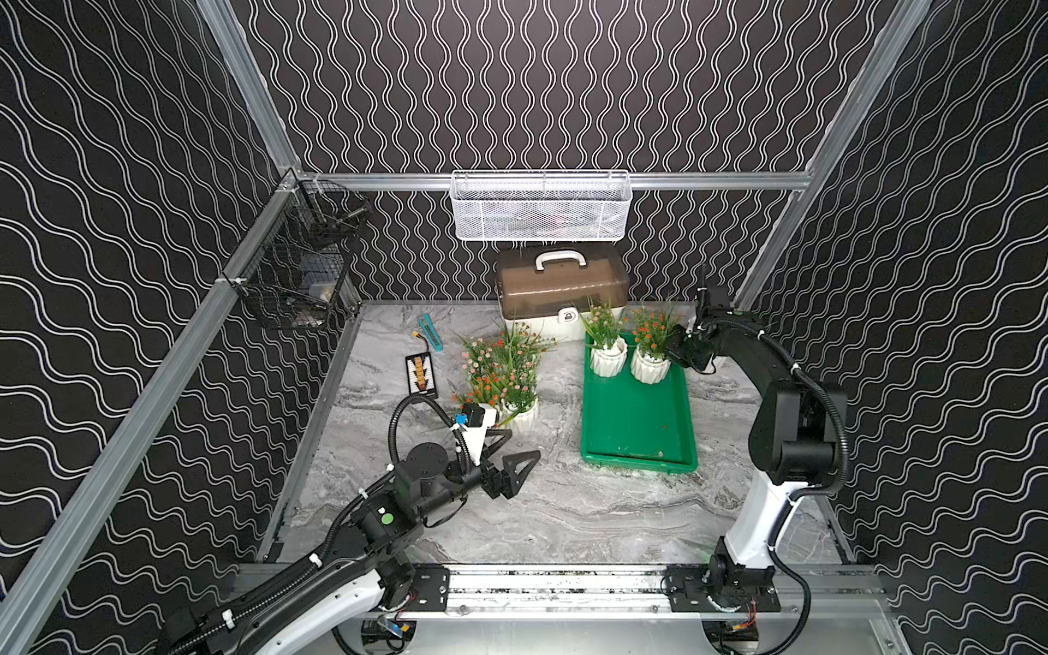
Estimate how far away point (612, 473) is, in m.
0.90
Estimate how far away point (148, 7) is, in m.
0.59
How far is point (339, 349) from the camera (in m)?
1.18
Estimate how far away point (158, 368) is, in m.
0.59
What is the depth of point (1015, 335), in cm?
54.5
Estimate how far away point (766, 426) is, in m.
0.55
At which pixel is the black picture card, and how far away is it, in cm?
(423, 386), 102.2 cm
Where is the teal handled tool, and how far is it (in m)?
(436, 340), 1.129 m
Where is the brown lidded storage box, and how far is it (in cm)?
(549, 287), 96.8 cm
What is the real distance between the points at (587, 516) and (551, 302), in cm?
52.2
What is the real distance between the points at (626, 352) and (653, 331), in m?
0.12
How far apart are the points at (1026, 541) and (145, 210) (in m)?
1.28
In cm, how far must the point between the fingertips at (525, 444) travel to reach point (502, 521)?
22.8
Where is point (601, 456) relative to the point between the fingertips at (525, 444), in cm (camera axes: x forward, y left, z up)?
14.9, -16.1, -6.3
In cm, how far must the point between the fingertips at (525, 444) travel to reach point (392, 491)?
22.9
